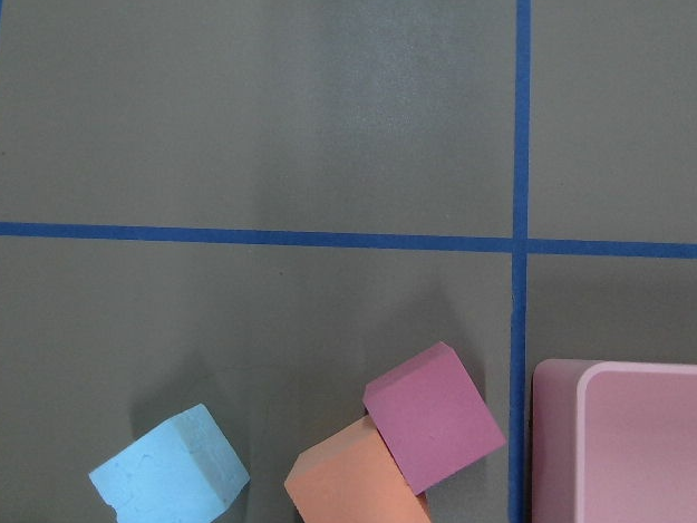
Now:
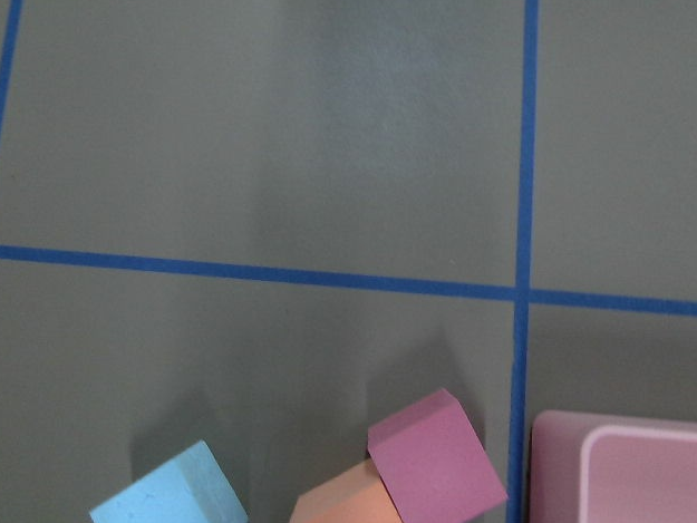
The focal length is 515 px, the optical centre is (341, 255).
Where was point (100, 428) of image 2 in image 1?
[102, 395]
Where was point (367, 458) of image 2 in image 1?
[366, 414]
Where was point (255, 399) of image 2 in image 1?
[253, 361]
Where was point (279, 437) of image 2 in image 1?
[278, 397]
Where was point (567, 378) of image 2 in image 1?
[568, 326]
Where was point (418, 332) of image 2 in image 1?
[414, 287]
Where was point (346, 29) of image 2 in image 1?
out of view
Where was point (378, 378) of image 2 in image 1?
[375, 334]
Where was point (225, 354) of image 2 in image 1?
[221, 317]
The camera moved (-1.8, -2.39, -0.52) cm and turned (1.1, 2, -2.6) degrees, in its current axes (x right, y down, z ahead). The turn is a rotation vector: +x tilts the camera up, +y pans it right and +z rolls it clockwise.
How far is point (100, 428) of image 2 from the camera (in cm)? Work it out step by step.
In image 1: (102, 395)
Lens distortion: small
Corrected for the turn = (102, 395) rotated by (-1.1, -2, 2.6) degrees = (72, 397)
Shift in y = 397 - 428 = -31 px
Pixels from centre = 397 - 255 = 142 px
Depth = (focal length * move down - pixels from centre * move ahead) / shift = (515 * (-2.39) - 142 * (-0.52)) / (-31) = (-1230.85 - (-73.84)) / (-31) = -1157.01 / (-31) = 37.3 cm
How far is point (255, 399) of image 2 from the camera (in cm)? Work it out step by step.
In image 1: (253, 361)
Lens distortion: small
Corrected for the turn = (253, 361) rotated by (-1.1, -2, 2.6) degrees = (229, 368)
Shift in y = 368 - 399 = -31 px
Pixels from centre = 368 - 255 = 113 px
Depth = (focal length * move down - pixels from centre * move ahead) / shift = (515 * (-2.39) - 113 * (-0.52)) / (-31) = (-1230.85 - (-58.76)) / (-31) = -1172.09 / (-31) = 37.8 cm
